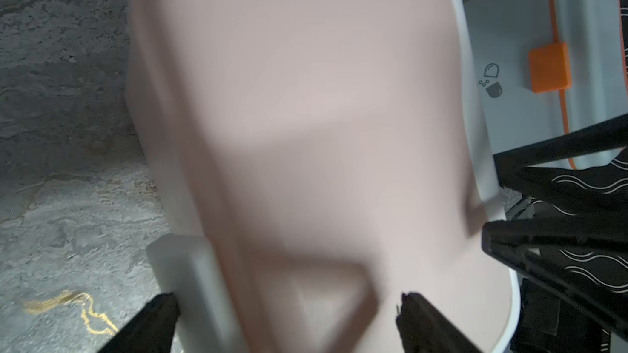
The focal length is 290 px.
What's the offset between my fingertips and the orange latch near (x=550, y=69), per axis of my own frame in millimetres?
Right 278 mm, up 23 mm, forward 246 mm.
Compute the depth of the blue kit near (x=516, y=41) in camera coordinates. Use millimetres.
About 331 mm.
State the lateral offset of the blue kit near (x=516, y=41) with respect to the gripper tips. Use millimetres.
Right 262 mm.
